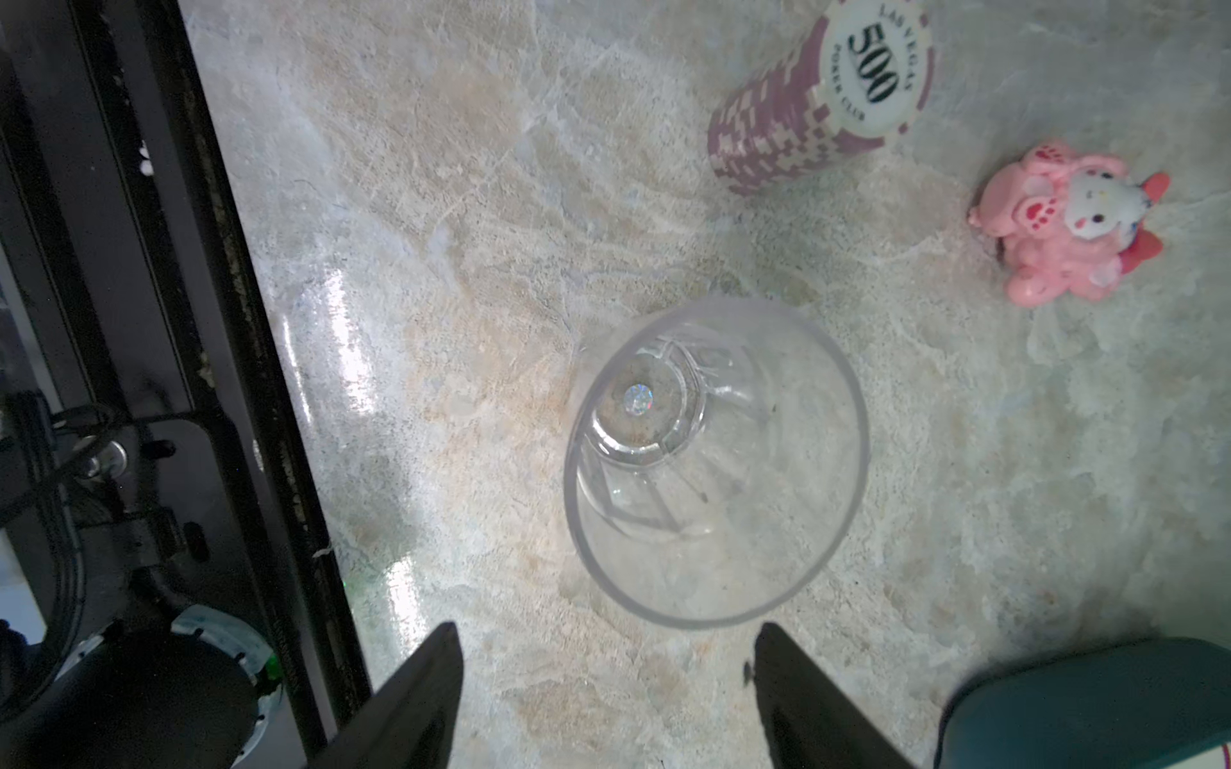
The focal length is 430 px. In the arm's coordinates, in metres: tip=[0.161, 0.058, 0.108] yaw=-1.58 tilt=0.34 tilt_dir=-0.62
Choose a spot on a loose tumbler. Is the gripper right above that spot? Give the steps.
Loose tumbler: at (715, 459)
Where the gripper would land: (555, 469)
Offset right in the image ≈ 0.078 m
Offset up in the image ≈ 0.000 m
Image right, in the arm's axes = (cos(yaw), sin(yaw)) = (cos(-1.58), sin(-1.58)) = (-0.009, -1.000)
Image up, in the arm's axes = (-sin(yaw), cos(yaw)) = (1.000, -0.009)
Move = offset right × image right + offset up × image up = 0.078 × (-0.009, -1.000) + 0.000 × (1.000, -0.009) = (-0.001, -0.078) m
Target = tip + move = (0.161, 0.058) + (-0.001, -0.078) = (0.160, -0.020) m
Distance to move = √((-0.001)² + (-0.078)²) = 0.078 m
Lined up (within 0.02 m)? 0.078 ≥ 0.02, so no
